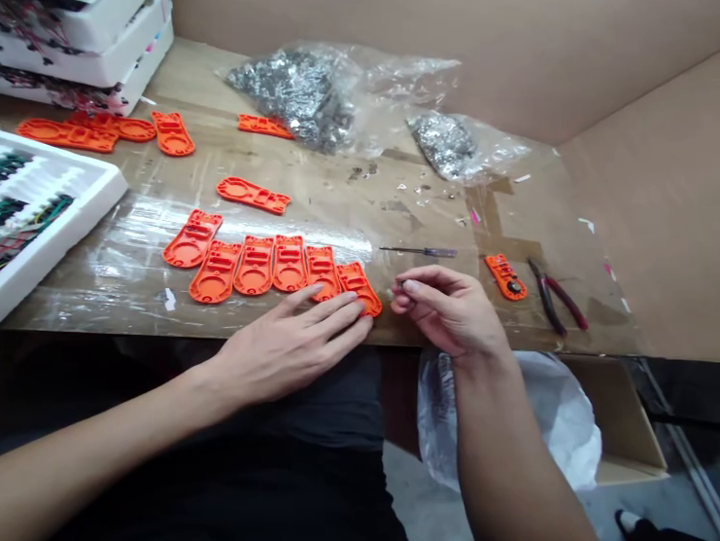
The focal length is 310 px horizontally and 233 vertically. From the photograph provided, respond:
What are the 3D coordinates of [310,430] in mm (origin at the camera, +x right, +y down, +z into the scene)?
(-60, 244, 380)

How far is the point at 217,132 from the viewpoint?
0.382 m

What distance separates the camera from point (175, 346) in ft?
2.074

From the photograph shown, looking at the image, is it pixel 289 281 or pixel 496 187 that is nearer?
pixel 289 281

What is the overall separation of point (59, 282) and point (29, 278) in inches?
1.01

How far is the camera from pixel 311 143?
428 mm

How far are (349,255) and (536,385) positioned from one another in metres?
0.669

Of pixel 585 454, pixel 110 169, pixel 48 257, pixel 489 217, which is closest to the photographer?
pixel 48 257

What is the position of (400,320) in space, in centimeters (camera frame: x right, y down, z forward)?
(4.8, 7.8, 39.1)

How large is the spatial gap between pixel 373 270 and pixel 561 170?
1.924 ft

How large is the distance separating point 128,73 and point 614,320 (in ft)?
2.761

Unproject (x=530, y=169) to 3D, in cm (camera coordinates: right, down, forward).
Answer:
(35.4, -28.2, 65.0)

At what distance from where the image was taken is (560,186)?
0.662 m

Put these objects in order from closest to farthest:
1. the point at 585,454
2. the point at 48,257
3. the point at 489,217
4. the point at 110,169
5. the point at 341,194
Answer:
1. the point at 48,257
2. the point at 110,169
3. the point at 341,194
4. the point at 489,217
5. the point at 585,454

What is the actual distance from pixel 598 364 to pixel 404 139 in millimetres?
799

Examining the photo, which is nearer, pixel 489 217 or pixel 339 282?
pixel 339 282

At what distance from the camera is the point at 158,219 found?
31.8cm

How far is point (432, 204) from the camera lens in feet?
1.622

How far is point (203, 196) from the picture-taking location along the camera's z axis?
349mm

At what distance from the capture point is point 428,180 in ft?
1.684

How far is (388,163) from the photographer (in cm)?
49.3

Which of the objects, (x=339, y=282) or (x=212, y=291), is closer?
(x=212, y=291)

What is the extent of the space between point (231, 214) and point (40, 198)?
0.571ft
